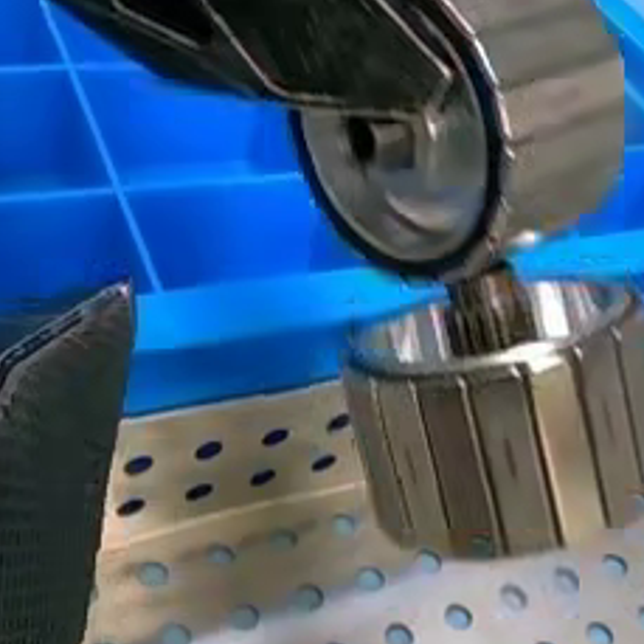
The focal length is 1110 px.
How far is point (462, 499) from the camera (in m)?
0.12
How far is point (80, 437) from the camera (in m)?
0.09
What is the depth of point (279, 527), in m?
0.25
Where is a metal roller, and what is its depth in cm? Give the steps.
Pixel: (507, 403)
Endpoints: (479, 279), (546, 547)
Apparent size = √((546 - 479)² + (547 - 279)²) = 276 px
Physical size ≈ 2.9 cm
Distance = focal length × physical size / apparent size = 1110 × 2.9 / 276 = 11.7 cm
